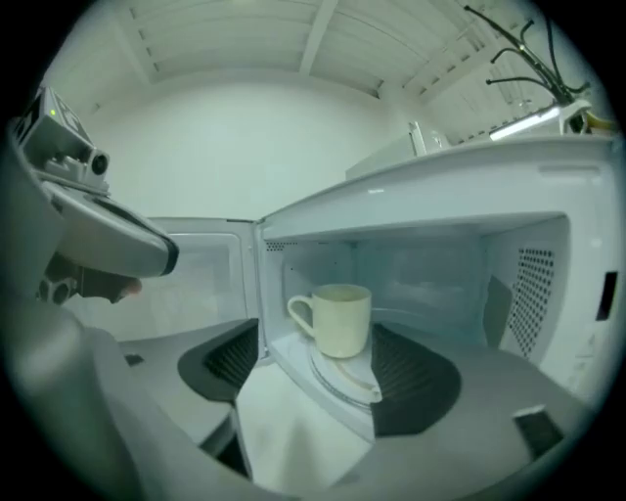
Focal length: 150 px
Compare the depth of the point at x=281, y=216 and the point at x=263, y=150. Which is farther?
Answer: The point at x=263, y=150 is farther.
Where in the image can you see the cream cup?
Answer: x=338, y=318
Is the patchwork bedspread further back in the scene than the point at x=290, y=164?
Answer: This photo doesn't show any patchwork bedspread.
